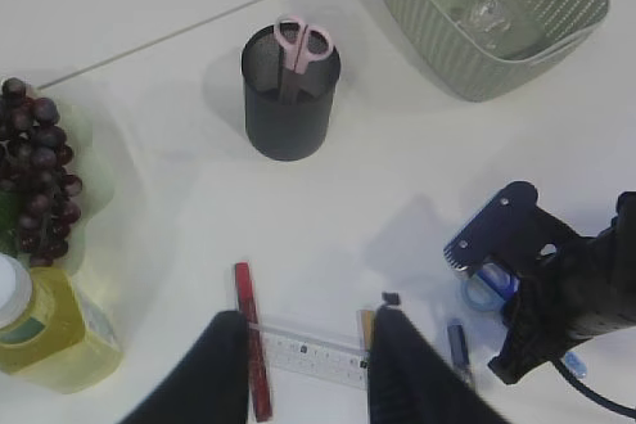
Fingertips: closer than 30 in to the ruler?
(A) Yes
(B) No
(A) Yes
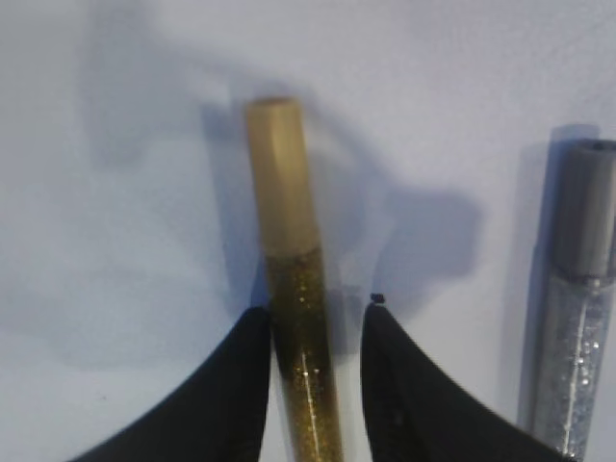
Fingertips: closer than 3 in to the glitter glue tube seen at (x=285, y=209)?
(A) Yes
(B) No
(A) Yes
